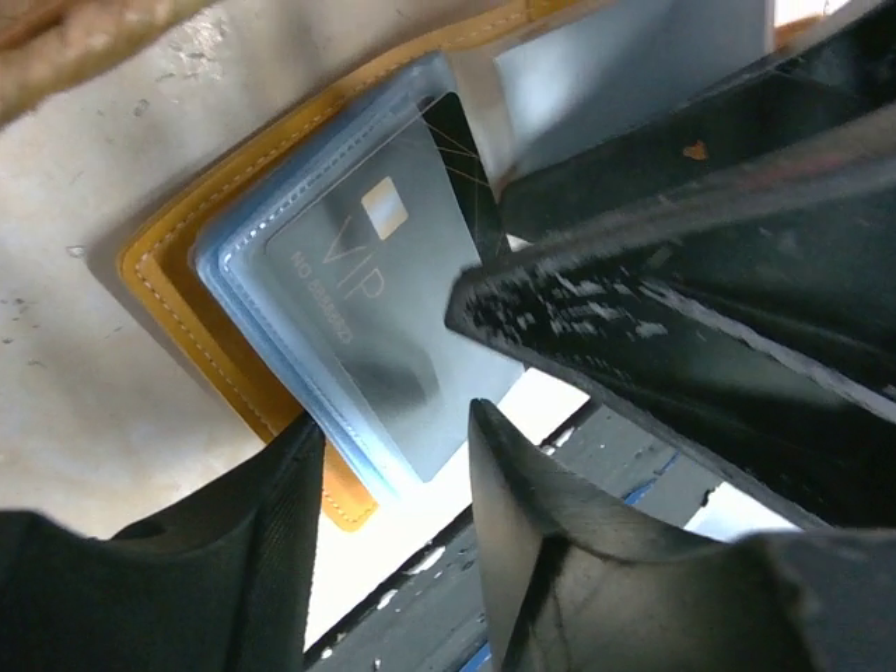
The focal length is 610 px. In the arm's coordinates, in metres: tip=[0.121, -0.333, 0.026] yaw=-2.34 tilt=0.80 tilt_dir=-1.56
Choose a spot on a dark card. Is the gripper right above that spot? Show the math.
Dark card: at (384, 310)
Going straight down, the gripper lands at: (397, 412)
Gap right in the image: about -0.005 m
Gap up in the image: about 0.028 m
Image right, in the arm's axes = (cos(yaw), sin(yaw)) = (cos(-2.34), sin(-2.34)) = (-0.696, -0.718)
Image up, in the arm's axes = (-sin(yaw), cos(yaw)) = (0.718, -0.696)
Move = gap right * image right + gap up * image up = -0.005 * (-0.696, -0.718) + 0.028 * (0.718, -0.696) = (0.024, -0.016) m
Target = tip + move = (0.121, -0.333) + (0.024, -0.016) = (0.145, -0.349) m
Length of the move = sqrt(0.024^2 + (-0.016)^2) = 0.029 m
Lined up (within 0.02 m)? 0.029 >= 0.02, so no
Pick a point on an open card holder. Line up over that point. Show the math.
Open card holder: at (174, 287)
Going straight down, the gripper lands at: (397, 412)
Gap right in the image: about -0.047 m
Gap up in the image: about 0.038 m
Image right, in the arm's axes = (cos(yaw), sin(yaw)) = (cos(-2.34), sin(-2.34)) = (-0.696, -0.718)
Image up, in the arm's axes = (-sin(yaw), cos(yaw)) = (0.718, -0.696)
Move = gap right * image right + gap up * image up = -0.047 * (-0.696, -0.718) + 0.038 * (0.718, -0.696) = (0.060, 0.007) m
Target = tip + move = (0.121, -0.333) + (0.060, 0.007) = (0.181, -0.326) m
Length of the move = sqrt(0.060^2 + 0.007^2) = 0.060 m
Already lined up (within 0.02 m)? 0.060 >= 0.02, so no
